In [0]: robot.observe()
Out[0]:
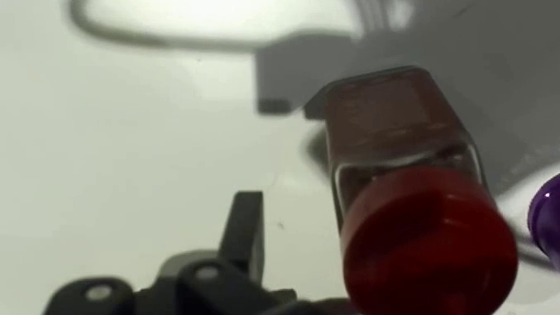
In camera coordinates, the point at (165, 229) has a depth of 275 millimetres.
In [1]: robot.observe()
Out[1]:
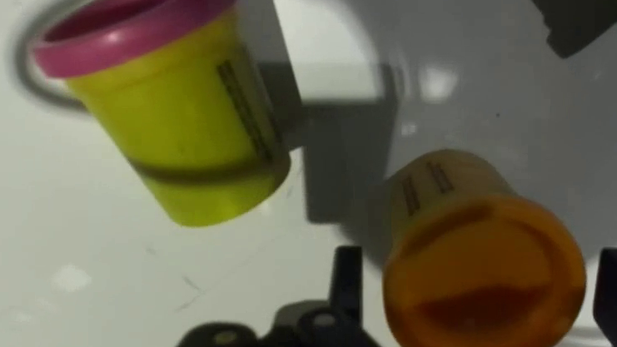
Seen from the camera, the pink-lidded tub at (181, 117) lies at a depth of 144 millimetres.
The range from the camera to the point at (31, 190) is 200 millimetres.
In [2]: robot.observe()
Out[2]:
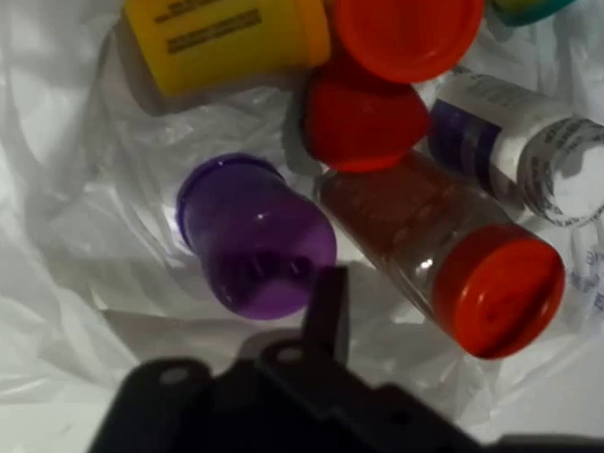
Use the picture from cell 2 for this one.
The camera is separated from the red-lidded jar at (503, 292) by 195 millimetres.
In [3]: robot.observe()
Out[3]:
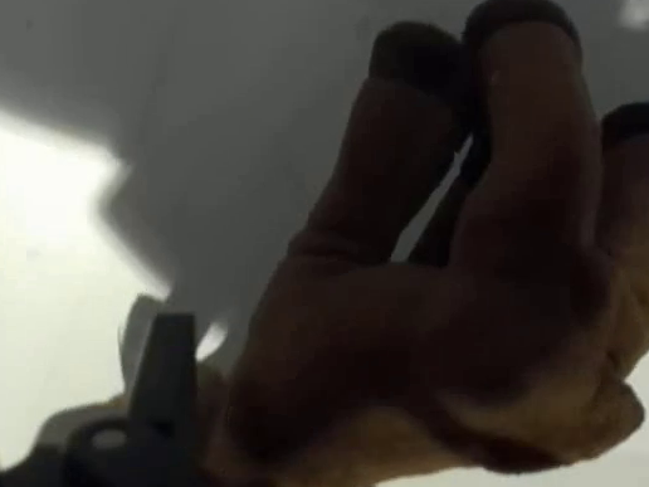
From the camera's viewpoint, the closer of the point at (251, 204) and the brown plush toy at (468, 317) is the brown plush toy at (468, 317).
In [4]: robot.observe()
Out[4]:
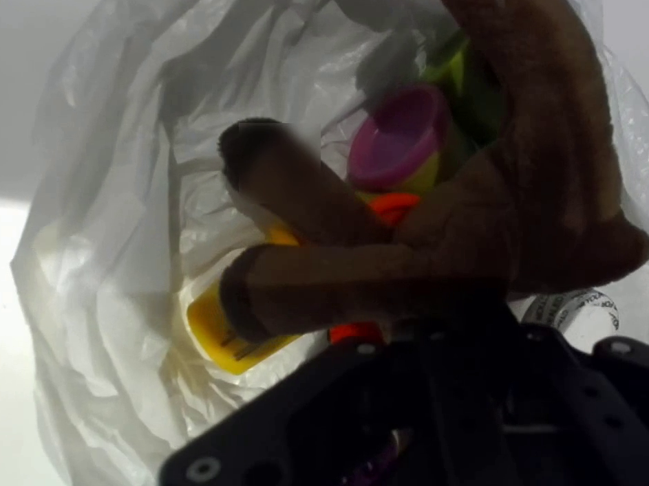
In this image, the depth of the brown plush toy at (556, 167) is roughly 122 millimetres.
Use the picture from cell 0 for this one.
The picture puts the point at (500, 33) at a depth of 230 millimetres.
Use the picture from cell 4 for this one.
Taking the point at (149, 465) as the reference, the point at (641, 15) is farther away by 47 millimetres.
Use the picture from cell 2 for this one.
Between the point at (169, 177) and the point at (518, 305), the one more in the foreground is the point at (518, 305).
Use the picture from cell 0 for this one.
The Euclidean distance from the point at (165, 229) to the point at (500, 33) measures 164 millimetres.
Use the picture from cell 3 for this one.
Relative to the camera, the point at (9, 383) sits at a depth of 282 millimetres.
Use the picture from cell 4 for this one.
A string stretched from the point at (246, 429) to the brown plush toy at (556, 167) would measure 94 millimetres.
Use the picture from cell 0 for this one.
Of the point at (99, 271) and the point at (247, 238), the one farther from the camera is the point at (99, 271).
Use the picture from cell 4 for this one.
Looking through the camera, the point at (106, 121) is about 204 millimetres away.
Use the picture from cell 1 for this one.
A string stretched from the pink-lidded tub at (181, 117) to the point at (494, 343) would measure 96 millimetres.
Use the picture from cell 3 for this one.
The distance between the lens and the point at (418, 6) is 267 millimetres.
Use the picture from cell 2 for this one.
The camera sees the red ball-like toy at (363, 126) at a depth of 229 millimetres.
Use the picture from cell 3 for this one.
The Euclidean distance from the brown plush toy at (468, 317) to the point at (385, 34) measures 94 millimetres.
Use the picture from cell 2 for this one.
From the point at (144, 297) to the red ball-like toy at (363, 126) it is 100 millimetres.
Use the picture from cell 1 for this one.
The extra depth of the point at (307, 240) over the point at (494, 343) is 50 millimetres.
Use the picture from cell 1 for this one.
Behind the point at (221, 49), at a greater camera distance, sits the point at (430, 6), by 31 millimetres.
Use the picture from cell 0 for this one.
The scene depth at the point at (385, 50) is 236 millimetres.
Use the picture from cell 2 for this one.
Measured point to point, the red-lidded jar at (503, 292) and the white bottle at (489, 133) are 72 millimetres apart.
